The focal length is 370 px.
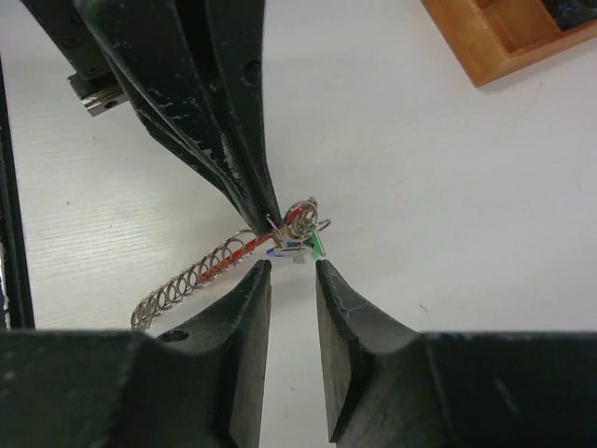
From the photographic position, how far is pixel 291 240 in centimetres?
18.8

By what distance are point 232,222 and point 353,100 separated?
175 mm

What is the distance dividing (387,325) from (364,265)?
0.248 m

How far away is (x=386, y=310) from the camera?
321mm

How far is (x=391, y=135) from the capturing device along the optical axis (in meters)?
0.366

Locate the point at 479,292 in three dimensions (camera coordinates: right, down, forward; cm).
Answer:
(17.4, 6.4, 34.6)

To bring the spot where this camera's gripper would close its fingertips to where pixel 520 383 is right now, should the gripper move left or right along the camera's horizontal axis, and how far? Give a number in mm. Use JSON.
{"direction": "right", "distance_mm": 22}

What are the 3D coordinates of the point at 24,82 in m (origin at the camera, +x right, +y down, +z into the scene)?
(-0.227, -0.118, 0.299)

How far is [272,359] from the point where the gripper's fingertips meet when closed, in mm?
169

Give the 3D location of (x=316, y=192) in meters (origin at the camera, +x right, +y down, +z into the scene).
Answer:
(0.017, -0.030, 0.333)

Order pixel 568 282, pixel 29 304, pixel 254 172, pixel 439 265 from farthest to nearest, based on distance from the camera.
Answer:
pixel 568 282, pixel 439 265, pixel 29 304, pixel 254 172

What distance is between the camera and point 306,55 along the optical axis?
366 mm

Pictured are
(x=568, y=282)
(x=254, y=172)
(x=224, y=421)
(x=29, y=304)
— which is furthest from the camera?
(x=568, y=282)

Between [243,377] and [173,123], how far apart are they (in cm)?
8.6

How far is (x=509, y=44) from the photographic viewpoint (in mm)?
431

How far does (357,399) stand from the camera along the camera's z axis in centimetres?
6.4

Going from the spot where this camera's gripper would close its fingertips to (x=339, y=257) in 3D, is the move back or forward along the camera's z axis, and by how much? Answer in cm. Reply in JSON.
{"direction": "forward", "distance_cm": 17.4}

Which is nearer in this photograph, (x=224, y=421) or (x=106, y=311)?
(x=224, y=421)

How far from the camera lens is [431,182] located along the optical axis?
36.3 centimetres

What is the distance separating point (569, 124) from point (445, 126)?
17.1cm

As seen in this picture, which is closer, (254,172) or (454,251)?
(254,172)

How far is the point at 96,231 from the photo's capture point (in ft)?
0.933

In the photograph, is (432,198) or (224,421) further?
(432,198)

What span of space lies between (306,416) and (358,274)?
0.403ft

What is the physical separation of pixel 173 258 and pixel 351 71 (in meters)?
0.254

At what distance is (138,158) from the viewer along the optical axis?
0.305m

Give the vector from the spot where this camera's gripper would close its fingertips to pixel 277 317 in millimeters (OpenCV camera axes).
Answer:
(-15, 59, 150)
